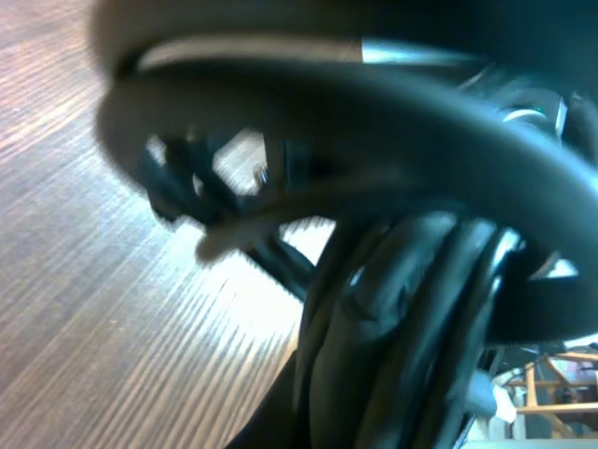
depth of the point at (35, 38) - 271 millimeters.
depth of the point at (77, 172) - 262 millimeters.
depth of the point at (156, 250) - 281 millimeters.
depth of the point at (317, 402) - 68 millimeters.
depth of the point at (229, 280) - 313 millimeters.
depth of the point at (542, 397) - 2090 millimeters.
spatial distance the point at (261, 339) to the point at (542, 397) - 2403 millimeters.
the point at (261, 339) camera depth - 315 millimeters.
